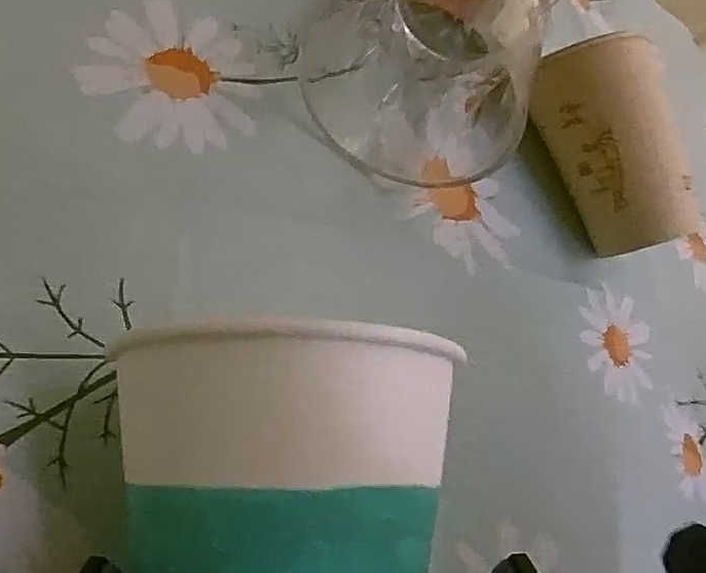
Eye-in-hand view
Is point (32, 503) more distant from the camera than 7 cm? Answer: Yes
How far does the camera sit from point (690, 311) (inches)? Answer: It's roughly 12.4 in from the lens.
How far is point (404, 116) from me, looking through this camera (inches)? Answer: About 9.3 in.
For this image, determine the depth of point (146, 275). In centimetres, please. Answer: Depth: 16.6 cm.
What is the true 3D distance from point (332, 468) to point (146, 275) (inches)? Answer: I get 3.5 in.
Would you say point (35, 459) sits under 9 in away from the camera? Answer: Yes
